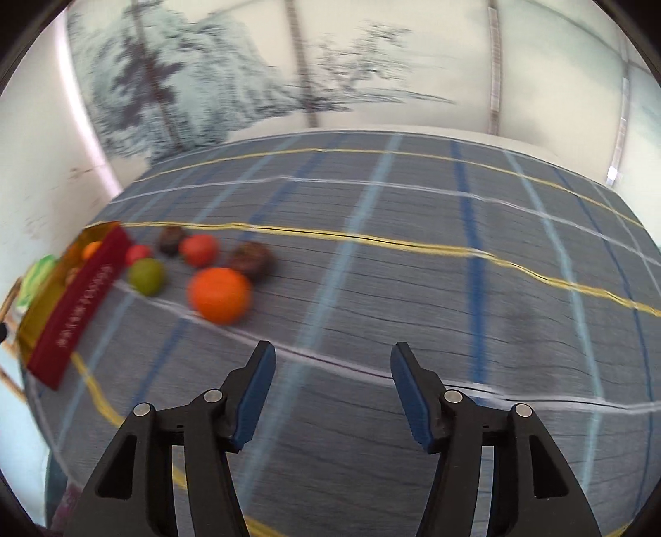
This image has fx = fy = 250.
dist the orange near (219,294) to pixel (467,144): 45.0 cm.
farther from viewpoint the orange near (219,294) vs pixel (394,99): Pixel (394,99).
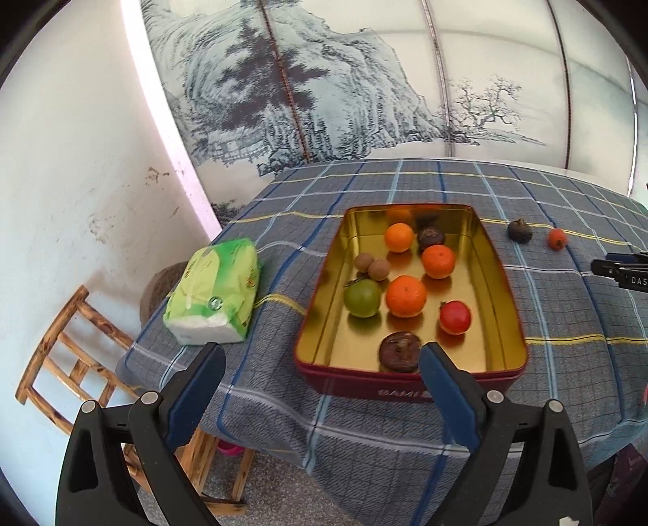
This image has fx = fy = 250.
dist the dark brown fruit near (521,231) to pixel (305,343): 31.9 cm.
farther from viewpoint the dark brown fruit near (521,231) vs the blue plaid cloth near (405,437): The dark brown fruit.
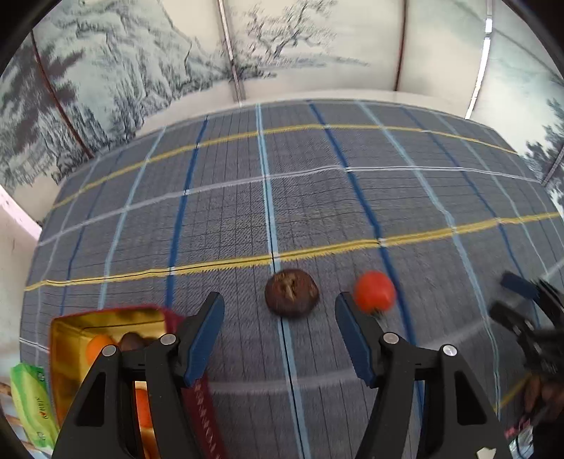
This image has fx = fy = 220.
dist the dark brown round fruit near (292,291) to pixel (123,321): 15.4 cm.
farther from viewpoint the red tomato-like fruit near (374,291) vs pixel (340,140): Pixel (340,140).
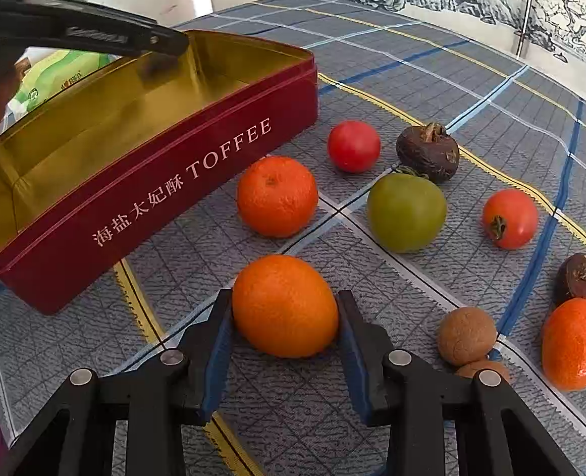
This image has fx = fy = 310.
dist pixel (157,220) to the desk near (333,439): 13.6 cm.
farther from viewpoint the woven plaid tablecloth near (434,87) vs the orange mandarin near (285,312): The woven plaid tablecloth.
